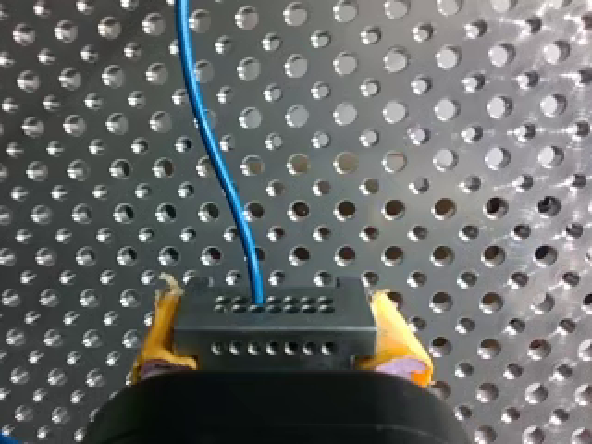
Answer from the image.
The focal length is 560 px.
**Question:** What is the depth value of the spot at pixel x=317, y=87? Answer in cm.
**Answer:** The camera is 23.8 cm from the spot at pixel x=317, y=87.

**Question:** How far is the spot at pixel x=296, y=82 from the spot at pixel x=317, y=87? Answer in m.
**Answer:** Best guess: 0.010 m.

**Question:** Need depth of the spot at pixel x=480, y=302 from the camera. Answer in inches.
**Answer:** That's 9.5 in.

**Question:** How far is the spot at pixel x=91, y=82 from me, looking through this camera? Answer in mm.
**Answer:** Somewhere near 243 mm.

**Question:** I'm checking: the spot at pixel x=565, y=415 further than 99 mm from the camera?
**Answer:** yes

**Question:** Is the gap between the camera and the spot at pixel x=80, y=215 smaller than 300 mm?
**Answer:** yes

